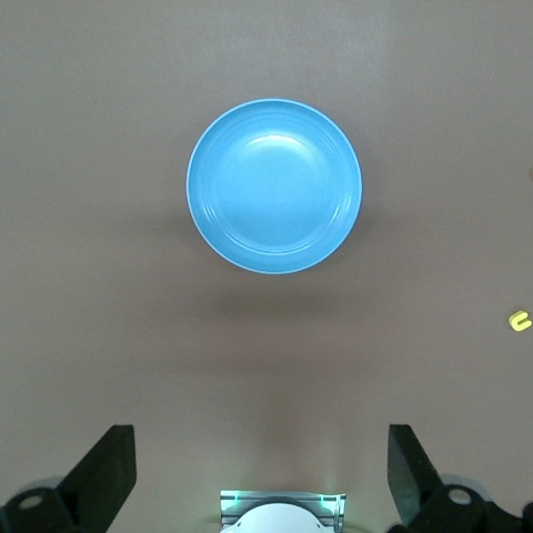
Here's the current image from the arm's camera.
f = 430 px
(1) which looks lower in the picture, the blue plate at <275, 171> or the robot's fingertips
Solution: the robot's fingertips
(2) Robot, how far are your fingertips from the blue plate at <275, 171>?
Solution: about 37.6cm
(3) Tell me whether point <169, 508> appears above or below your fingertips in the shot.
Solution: below
